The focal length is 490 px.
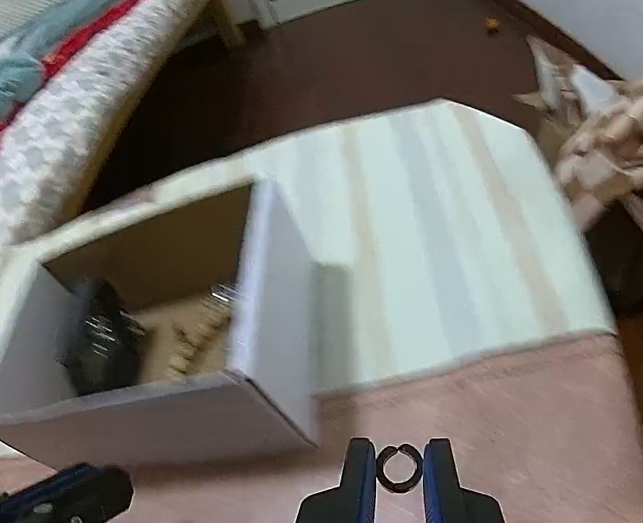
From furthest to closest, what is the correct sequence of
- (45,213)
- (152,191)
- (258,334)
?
1. (45,213)
2. (152,191)
3. (258,334)

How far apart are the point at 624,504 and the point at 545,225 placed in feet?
0.509

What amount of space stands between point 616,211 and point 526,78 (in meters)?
0.826

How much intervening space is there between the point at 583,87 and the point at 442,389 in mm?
721

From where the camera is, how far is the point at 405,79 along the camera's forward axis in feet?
4.447

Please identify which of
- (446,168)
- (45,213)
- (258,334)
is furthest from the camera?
(45,213)

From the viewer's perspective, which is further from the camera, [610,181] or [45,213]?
[45,213]

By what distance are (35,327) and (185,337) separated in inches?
4.01

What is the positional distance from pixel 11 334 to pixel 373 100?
1222 mm

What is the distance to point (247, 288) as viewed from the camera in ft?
0.626

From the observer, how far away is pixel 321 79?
1.521 metres

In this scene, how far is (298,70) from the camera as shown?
64.44 inches

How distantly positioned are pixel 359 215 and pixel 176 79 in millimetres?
2033

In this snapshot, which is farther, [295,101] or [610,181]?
[295,101]

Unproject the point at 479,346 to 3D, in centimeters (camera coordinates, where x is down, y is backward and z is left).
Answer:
(3.9, -21.7, -7.3)

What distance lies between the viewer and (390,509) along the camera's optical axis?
0.591ft

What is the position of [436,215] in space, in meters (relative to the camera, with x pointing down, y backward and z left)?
(-0.028, -0.282, -0.067)

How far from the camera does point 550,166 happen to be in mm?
675

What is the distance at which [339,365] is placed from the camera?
0.779 feet

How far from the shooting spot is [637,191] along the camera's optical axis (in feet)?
1.825

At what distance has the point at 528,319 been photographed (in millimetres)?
217

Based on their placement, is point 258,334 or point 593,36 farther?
point 593,36

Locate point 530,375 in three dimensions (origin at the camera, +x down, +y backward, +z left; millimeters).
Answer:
(50, -199, -92)
